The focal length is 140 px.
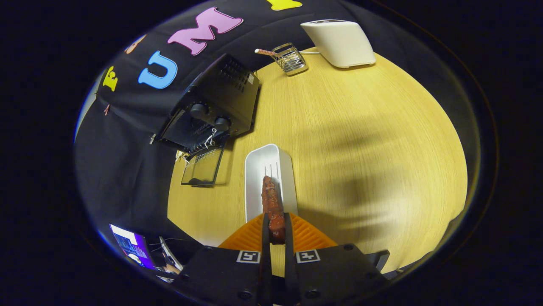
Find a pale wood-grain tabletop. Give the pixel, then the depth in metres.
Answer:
(360, 140), 0.181 metres

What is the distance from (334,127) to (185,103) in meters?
0.287

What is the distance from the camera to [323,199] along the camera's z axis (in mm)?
185

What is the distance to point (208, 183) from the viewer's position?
30.1 cm

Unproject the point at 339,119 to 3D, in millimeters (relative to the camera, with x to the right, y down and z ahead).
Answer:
(110, -78, 214)

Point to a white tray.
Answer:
[268,163]

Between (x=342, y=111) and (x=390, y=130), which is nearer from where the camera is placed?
(x=390, y=130)

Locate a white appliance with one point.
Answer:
(339,42)

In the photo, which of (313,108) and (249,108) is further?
(249,108)

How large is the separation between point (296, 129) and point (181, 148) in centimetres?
43.4

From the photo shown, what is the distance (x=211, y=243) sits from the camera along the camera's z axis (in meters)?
0.292

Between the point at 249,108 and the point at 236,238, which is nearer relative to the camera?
the point at 236,238

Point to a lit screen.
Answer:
[131, 248]

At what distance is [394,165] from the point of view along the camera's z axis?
138 mm

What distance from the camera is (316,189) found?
19.8 centimetres

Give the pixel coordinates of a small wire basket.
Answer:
(291, 59)

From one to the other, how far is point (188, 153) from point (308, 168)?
458mm

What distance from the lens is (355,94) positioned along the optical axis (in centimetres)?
20.6

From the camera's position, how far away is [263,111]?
13.59 inches

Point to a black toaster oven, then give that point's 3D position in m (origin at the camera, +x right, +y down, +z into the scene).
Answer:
[216,106], at (-0.117, -0.119, 0.242)

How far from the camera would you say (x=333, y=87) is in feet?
0.792

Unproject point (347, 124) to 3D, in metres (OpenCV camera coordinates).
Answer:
(0.119, -0.065, 0.202)

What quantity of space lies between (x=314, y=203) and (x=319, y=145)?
10.7 cm
